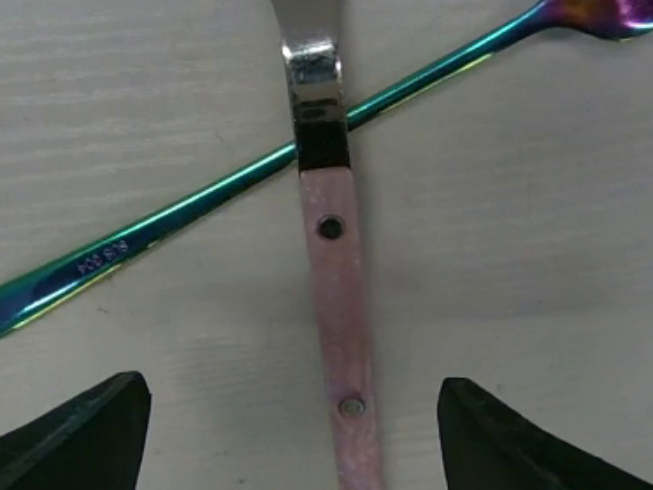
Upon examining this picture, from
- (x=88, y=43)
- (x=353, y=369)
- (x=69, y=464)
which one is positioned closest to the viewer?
(x=69, y=464)

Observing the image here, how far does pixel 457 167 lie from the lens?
6.10 inches

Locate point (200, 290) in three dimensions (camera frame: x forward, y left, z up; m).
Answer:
(0.161, 0.030, -0.011)

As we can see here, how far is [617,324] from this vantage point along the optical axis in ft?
0.557

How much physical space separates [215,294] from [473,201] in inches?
2.49

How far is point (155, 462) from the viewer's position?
0.580 ft

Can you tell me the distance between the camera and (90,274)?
157mm

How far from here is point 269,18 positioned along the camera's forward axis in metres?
0.143

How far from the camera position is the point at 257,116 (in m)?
0.149

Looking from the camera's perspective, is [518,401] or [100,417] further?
[518,401]

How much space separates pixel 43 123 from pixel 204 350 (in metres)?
0.063

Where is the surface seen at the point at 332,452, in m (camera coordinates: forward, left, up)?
(0.178, -0.002, -0.055)

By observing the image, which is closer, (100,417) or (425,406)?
(100,417)

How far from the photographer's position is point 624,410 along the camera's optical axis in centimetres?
17.8

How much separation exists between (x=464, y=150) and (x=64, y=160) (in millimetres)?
87

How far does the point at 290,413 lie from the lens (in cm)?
17.4

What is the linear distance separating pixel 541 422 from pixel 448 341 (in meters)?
0.037

